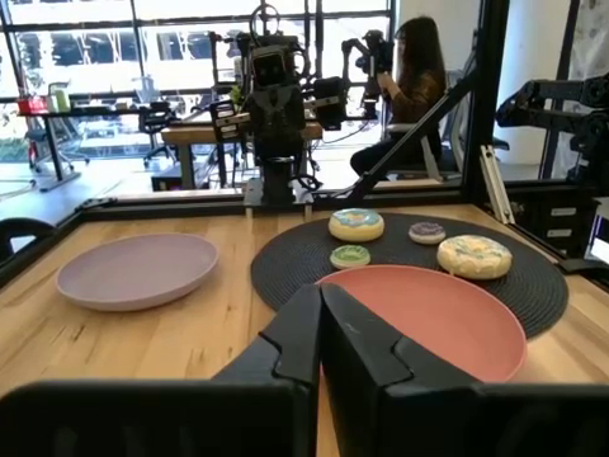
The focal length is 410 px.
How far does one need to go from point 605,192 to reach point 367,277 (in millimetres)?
637

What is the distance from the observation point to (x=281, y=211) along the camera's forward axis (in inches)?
30.09

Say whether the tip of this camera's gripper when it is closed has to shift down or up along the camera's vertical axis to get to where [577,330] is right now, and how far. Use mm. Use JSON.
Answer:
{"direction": "down", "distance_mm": 79}

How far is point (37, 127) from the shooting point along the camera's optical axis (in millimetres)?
4048

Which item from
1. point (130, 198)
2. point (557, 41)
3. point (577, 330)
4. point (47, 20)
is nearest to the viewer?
point (577, 330)

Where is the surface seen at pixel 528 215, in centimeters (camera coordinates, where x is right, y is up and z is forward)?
(42.7, 2.5, 80.3)

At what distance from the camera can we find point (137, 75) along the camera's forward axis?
389.9 cm

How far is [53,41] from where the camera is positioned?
3751 mm

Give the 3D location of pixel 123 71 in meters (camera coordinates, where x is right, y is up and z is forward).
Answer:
(-1.747, 1.511, 3.875)

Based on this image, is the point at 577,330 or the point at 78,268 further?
the point at 78,268

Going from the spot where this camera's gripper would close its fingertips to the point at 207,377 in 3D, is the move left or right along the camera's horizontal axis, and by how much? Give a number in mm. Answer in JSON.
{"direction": "left", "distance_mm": 89}

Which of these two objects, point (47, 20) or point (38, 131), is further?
point (38, 131)

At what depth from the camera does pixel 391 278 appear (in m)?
0.453

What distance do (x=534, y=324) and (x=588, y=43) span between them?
10.140 ft

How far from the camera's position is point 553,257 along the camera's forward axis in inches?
22.22

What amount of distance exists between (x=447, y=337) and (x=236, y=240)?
0.360m

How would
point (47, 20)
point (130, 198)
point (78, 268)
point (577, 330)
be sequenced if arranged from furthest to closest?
point (47, 20) > point (130, 198) > point (78, 268) > point (577, 330)

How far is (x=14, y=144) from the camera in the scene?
408.2cm

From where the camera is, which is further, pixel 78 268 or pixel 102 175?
pixel 102 175

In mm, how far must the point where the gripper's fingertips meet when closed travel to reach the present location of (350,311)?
24

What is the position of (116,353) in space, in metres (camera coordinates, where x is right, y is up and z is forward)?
(-0.179, -0.119, 0.379)

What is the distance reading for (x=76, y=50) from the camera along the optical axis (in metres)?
3.787

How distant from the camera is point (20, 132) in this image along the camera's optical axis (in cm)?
404.6

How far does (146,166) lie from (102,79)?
966 mm

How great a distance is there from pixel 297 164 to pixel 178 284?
0.342 metres

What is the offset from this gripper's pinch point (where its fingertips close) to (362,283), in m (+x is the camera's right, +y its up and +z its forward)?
(0.057, -0.040, 0.340)

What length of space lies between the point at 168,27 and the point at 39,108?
146.3 cm
